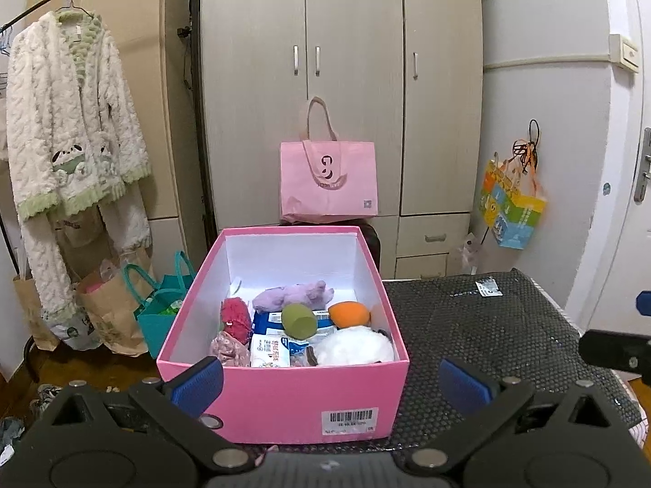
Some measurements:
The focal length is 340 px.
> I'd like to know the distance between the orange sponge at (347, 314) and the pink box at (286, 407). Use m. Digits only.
0.166
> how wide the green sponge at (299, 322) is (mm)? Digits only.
43
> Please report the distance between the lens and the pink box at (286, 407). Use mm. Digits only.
270
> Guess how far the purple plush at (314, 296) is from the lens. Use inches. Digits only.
17.0
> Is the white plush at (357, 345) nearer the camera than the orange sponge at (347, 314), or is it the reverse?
white plush
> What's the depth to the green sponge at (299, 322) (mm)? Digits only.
406
